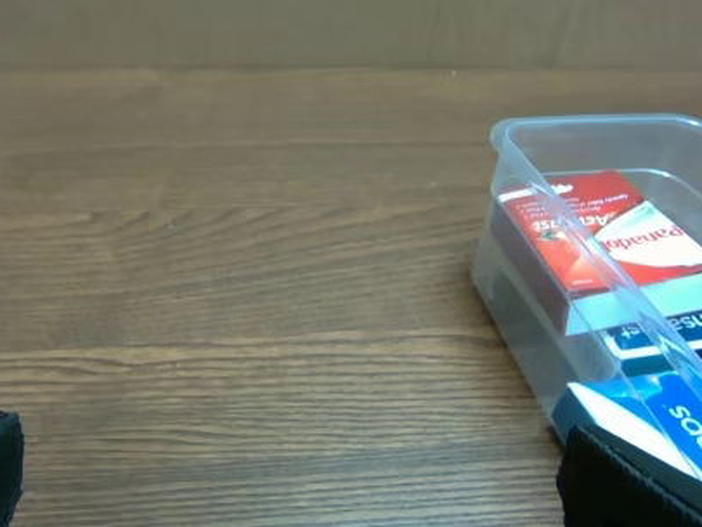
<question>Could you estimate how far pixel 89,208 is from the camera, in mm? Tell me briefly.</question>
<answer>Close to 370 millimetres.</answer>
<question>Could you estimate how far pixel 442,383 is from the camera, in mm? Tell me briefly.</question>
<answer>Close to 298 millimetres.</answer>
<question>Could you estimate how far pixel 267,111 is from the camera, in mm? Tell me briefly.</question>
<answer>Close to 503 millimetres.</answer>
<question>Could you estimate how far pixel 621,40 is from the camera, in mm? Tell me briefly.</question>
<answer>Close to 644 millimetres.</answer>
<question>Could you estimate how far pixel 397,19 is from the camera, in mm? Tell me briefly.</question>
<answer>Close to 575 millimetres.</answer>
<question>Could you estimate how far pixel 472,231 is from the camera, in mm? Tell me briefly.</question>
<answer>Close to 399 millimetres.</answer>
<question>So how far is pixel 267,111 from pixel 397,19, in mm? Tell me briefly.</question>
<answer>181 millimetres or so.</answer>
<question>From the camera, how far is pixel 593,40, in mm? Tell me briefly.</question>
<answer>The camera is 636 millimetres from pixel 593,40.</answer>
